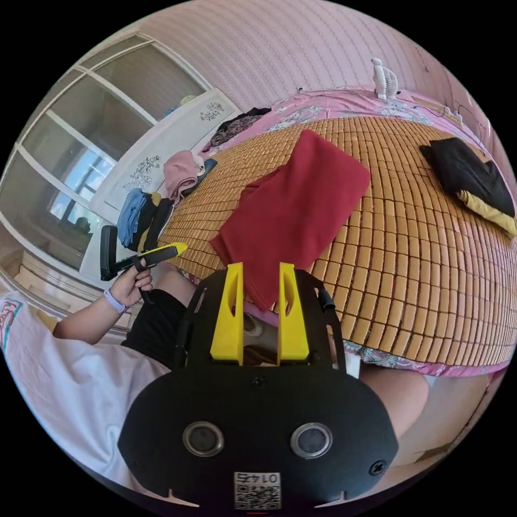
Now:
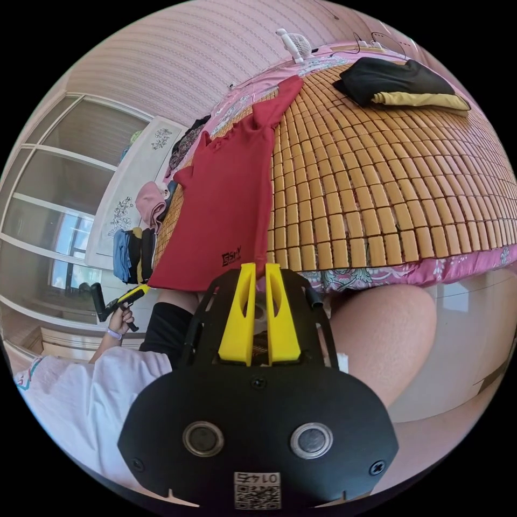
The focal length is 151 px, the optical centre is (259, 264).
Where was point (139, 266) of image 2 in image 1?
[145, 235]
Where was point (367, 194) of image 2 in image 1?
[426, 292]
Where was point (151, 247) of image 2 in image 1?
[164, 219]
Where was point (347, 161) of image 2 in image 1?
[422, 249]
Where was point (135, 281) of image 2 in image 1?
[135, 249]
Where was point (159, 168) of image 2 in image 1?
[199, 140]
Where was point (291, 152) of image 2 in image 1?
[372, 205]
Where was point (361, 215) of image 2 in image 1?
[416, 310]
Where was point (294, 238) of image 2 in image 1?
[354, 306]
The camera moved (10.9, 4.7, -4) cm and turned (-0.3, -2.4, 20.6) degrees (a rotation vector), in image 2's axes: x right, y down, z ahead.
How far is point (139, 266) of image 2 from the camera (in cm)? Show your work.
In image 1: (145, 235)
Lens distortion: too large to triangulate
Depth by eye ≈ 71.5 cm
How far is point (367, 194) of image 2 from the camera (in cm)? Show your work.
In image 1: (426, 292)
Lens distortion: too large to triangulate
Depth by eye ≈ 16.9 cm
